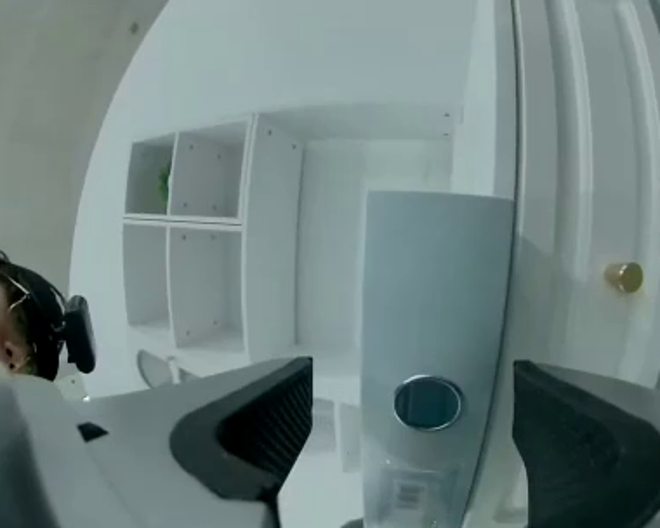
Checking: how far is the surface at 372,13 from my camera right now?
Approximately 0.643 metres.
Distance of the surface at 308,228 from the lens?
Approximately 0.865 metres.
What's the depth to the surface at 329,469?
Approximately 0.672 metres.
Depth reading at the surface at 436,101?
Approximately 0.445 metres.
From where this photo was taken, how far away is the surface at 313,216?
Approximately 0.852 metres.
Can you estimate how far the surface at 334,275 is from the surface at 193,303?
Approximately 0.489 metres.
